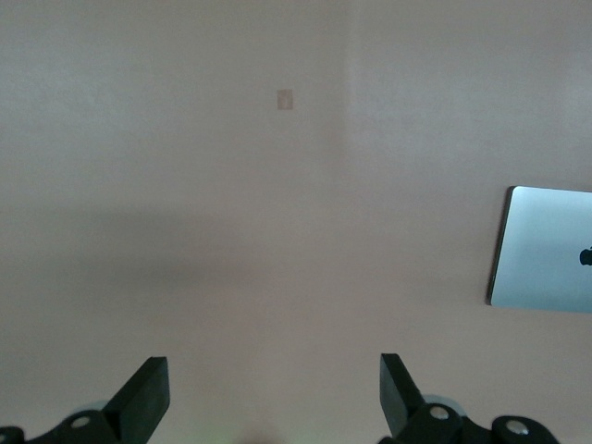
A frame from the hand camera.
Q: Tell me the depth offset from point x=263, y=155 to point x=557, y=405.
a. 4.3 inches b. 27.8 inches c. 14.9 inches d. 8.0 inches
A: a
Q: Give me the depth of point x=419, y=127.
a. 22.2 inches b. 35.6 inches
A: a
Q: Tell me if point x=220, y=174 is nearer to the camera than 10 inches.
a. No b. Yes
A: a
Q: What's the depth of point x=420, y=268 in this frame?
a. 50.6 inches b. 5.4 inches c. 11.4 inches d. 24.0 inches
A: d
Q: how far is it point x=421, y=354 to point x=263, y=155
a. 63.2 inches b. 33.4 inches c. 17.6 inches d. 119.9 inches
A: c
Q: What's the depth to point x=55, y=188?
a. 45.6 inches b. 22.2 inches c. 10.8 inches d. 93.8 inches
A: b
